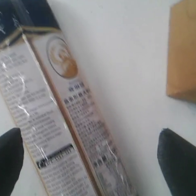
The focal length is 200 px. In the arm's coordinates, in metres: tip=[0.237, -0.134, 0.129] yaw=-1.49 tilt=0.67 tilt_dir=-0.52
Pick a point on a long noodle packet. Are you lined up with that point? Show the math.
Long noodle packet: pixel (49, 102)
Spot straight below the gripper: (54, 135)
Error right in the image ≈ -0.006 m
Error up in the image ≈ 0.033 m
Image right, in the arm's axes = (cos(yaw), sin(yaw)) = (cos(-1.49), sin(-1.49)) = (0.081, -0.997)
Image up, in the arm's axes = (-sin(yaw), cos(yaw)) = (0.997, 0.081)
Move = error right × image right + error up × image up = -0.006 × (0.081, -0.997) + 0.033 × (0.997, 0.081) = (0.032, 0.009) m
New position = tip + move = (0.237, -0.134) + (0.032, 0.009) = (0.269, -0.125) m
Distance to move = √(0.032² + 0.009²) = 0.033 m
Lined up (within 0.02 m)? 0.033 ≥ 0.02, so no
